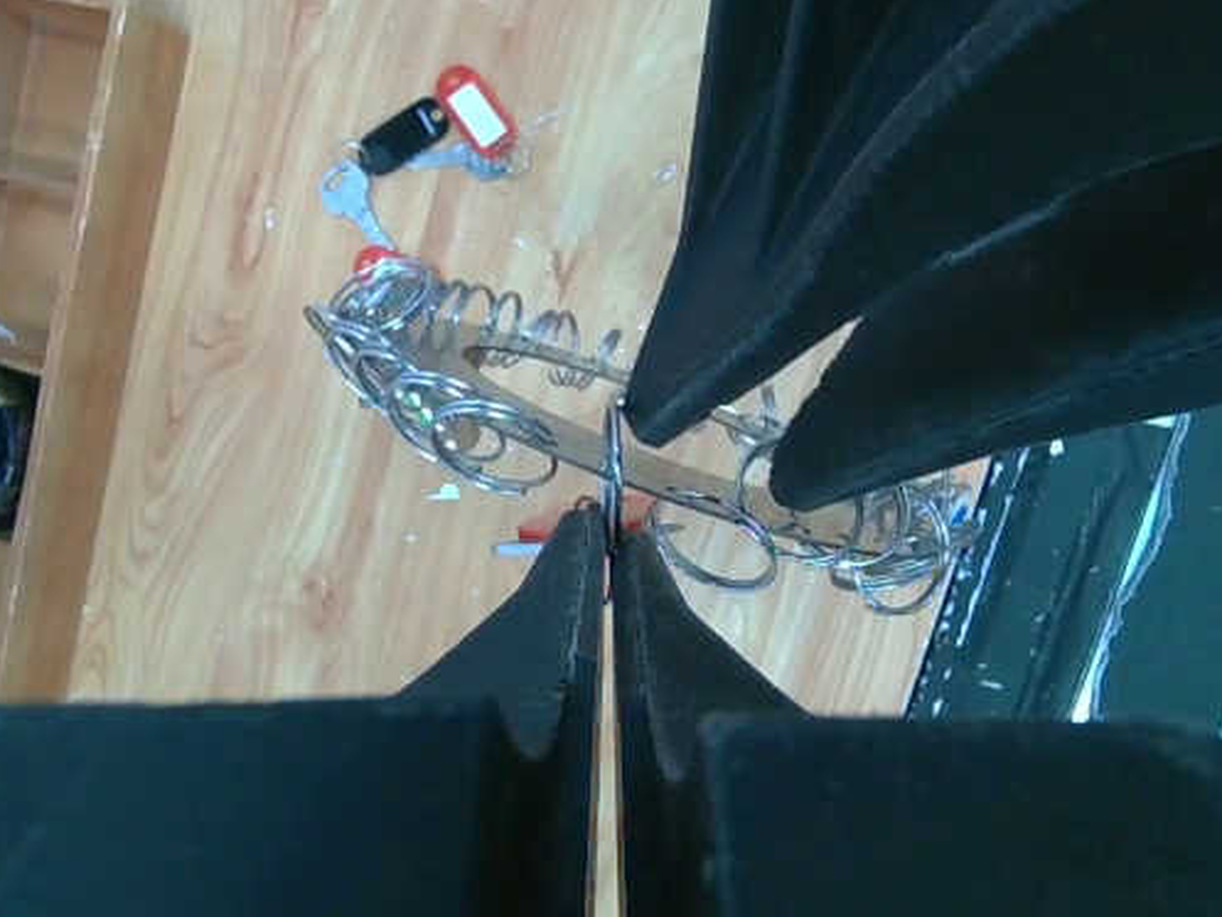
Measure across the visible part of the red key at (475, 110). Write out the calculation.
True span ≈ 4.9 cm
Edge pixels: (444, 71), (508, 152)
Apparent span = √((508 - 444)² + (152 - 71)²) = 103 px
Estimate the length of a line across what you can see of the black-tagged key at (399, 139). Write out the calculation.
True span ≈ 4.5 cm
Edge pixels: (363, 163), (443, 111)
Apparent span = √((443 - 363)² + (163 - 111)²) = 95 px
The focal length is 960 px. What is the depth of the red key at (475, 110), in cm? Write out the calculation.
Depth = focal length · true span / apparent span = 960 · 4.9 / 103 = 45.7 cm
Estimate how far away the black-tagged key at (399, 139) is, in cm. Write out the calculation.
Depth = focal length · true span / apparent span = 960 · 4.5 / 95 = 45.5 cm
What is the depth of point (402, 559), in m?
0.457
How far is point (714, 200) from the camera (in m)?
0.133
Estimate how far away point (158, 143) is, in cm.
46.7
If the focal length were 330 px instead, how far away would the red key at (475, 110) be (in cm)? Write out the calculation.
Depth = focal length · true span / apparent span = 330 · 4.9 / 103 = 15.7 cm
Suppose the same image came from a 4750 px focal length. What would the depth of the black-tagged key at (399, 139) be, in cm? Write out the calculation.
Depth = focal length · true span / apparent span = 4750 · 4.5 / 95 = 225.0 cm
